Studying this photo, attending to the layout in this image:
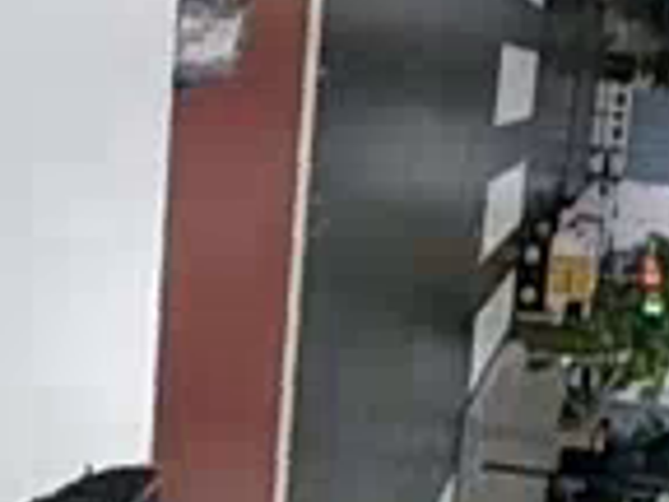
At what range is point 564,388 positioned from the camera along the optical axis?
29.926 ft

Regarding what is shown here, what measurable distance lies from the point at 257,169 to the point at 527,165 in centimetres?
551.5

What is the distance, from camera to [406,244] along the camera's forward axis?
468.2 centimetres

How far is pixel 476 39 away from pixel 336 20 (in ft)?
7.946

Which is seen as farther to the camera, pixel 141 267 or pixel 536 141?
pixel 536 141

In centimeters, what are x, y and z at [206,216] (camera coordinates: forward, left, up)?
(262.9, 29.7, 8.9)

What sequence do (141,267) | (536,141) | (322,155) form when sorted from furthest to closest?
(536,141)
(322,155)
(141,267)

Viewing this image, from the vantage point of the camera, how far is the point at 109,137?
1.581 feet

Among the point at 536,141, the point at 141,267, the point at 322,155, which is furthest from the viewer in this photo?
the point at 536,141

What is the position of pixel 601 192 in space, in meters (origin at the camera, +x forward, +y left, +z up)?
(9.640, -2.624, 0.564)

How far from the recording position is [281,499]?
3442mm

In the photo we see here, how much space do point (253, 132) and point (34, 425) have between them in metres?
2.394

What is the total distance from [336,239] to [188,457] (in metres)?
1.149

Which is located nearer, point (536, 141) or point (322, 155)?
point (322, 155)

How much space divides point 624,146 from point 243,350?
24.272ft

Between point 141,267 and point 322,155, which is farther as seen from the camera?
point 322,155

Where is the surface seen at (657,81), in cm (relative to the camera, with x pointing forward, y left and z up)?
(1031.5, -344.3, 181.7)

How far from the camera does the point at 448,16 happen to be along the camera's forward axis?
495.6 centimetres

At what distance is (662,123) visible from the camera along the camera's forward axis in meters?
9.444

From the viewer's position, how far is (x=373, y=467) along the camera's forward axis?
15.102 feet

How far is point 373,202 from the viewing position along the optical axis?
13.414 feet

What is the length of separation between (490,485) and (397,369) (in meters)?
2.925

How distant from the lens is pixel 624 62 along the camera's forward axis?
1051.6 cm
